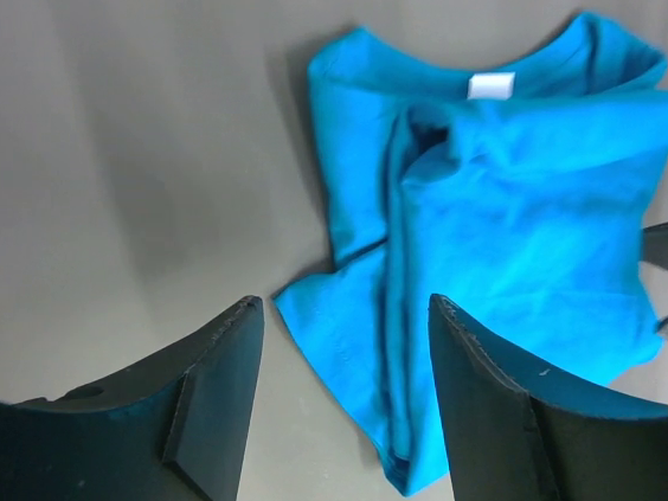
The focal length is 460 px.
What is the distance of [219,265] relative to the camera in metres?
0.168

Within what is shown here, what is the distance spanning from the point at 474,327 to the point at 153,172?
0.353 feet

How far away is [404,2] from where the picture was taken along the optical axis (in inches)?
7.02

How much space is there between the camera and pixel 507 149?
17.2cm

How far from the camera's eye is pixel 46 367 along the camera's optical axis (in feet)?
0.480

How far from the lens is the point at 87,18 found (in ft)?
0.419

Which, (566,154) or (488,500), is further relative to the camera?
(566,154)

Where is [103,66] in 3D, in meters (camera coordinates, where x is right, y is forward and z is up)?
(-0.066, 0.133, 0.053)

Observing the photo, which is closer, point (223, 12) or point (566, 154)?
point (223, 12)

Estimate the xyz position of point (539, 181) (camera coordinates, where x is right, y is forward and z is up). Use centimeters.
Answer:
(9.7, 21.7, 3.3)

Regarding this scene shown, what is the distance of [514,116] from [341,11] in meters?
0.075

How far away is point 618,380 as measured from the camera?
1.259 feet

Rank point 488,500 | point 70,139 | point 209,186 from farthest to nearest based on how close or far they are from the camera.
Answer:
1. point 209,186
2. point 70,139
3. point 488,500

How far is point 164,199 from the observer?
0.497ft

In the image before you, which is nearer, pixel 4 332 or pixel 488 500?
pixel 488 500

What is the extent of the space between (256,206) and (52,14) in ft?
0.266

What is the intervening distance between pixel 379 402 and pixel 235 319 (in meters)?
0.119

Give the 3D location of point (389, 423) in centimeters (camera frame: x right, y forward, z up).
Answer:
(2.7, 22.2, -8.3)

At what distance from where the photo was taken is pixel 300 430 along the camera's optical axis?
21.0cm

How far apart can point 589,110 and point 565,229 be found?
0.058 metres

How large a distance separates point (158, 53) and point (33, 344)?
0.097 m

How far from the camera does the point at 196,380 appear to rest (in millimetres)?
86

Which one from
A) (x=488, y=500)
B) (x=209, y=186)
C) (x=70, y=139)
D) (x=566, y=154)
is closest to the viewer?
(x=488, y=500)
